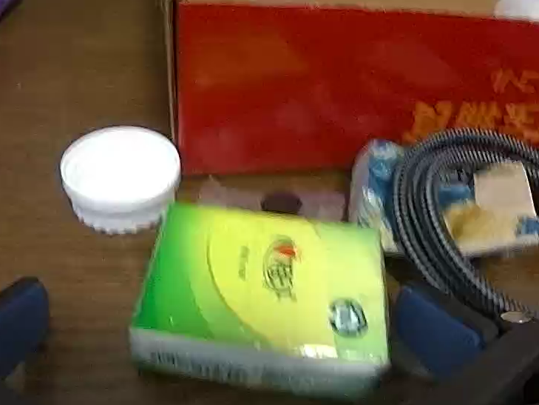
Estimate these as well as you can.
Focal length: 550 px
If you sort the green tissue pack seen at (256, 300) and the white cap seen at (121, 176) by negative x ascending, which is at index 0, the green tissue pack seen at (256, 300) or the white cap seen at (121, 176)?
the green tissue pack
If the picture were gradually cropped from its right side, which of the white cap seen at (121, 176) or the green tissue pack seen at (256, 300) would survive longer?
the white cap
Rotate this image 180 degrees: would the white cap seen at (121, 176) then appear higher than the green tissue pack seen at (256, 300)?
no
